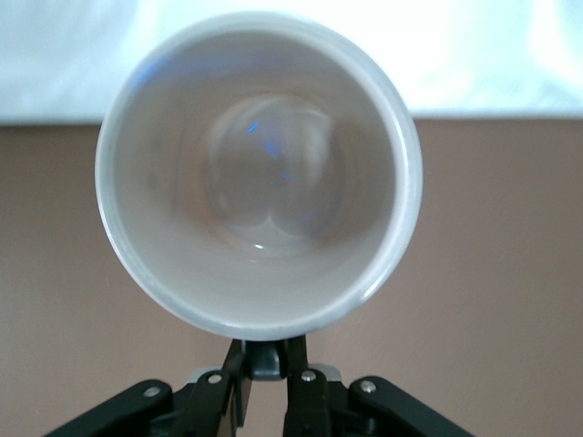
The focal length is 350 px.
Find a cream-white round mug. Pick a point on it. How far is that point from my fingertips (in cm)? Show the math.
Where the fingertips would meet: at (270, 348), depth ≈ 16.4 cm
Cream-white round mug: at (258, 163), depth ≈ 18.5 cm
Forward = object depth − fingertip depth = 18.5 − 16.4 = 2.1 cm
Right of the fingertips ≈ -0.8 cm
Down from the fingertips ≈ -8.9 cm
Straight-line distance = √(forward² + right² + down²) = √(2.1² + (-0.8)² + (-8.9)²) = 9.2 cm
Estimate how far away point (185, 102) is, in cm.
13.4
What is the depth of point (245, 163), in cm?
18.5
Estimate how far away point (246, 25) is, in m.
0.106
